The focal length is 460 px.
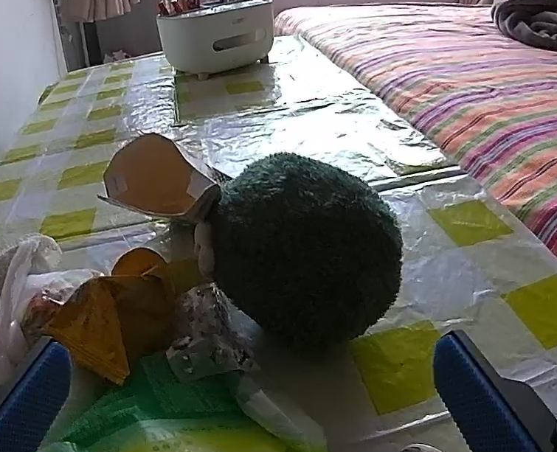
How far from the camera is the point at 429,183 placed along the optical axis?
0.406m

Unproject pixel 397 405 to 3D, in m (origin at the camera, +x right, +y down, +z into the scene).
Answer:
(0.063, 0.094, 0.218)

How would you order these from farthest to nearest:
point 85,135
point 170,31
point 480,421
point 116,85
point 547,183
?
point 116,85, point 170,31, point 85,135, point 547,183, point 480,421

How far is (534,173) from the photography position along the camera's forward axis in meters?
0.416

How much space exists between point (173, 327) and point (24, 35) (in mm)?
1254

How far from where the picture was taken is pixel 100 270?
330 mm

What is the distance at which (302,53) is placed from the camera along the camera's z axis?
85.7 centimetres

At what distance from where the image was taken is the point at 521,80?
636mm

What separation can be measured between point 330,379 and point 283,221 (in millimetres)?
92

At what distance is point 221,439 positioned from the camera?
0.169 meters

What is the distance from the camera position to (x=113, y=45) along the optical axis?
6.380 ft

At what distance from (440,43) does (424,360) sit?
32.42 inches

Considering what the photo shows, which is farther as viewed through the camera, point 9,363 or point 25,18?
point 25,18

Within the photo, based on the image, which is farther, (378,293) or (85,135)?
(85,135)

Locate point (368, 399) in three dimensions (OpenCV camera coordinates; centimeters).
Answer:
(4.8, 9.1, 22.4)

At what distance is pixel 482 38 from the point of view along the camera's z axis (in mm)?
921

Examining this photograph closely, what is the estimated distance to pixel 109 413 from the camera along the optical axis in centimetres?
17.7

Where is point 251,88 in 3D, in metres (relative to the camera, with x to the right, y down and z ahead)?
(-0.041, -0.214, 0.683)

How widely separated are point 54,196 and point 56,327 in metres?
0.269

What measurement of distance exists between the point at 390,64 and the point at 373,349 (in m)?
0.654

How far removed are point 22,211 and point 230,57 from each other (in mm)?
477

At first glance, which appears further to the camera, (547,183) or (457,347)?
(547,183)

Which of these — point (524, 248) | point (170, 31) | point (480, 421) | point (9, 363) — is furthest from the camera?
point (170, 31)
